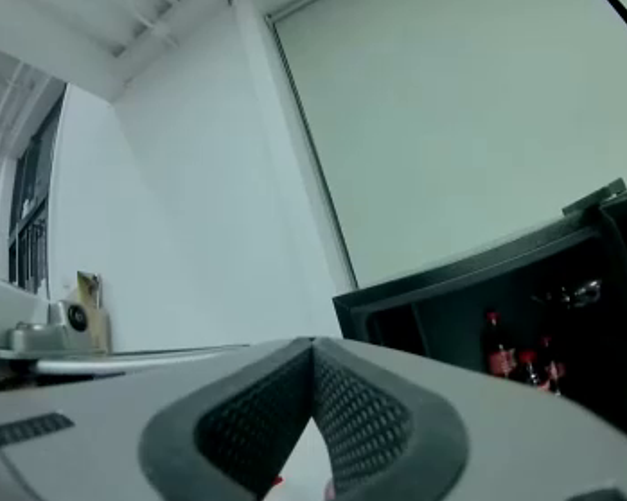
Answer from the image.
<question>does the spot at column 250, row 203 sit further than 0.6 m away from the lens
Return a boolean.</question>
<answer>True</answer>
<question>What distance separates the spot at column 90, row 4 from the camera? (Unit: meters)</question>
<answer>0.932 m.</answer>
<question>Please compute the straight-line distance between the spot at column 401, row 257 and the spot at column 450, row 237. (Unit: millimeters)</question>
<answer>199 mm.</answer>
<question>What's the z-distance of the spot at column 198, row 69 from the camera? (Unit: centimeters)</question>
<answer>120.4 cm.</answer>
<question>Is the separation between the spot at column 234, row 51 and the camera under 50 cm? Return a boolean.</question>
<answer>False</answer>
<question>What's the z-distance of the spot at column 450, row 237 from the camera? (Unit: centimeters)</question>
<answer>97.0 cm.</answer>
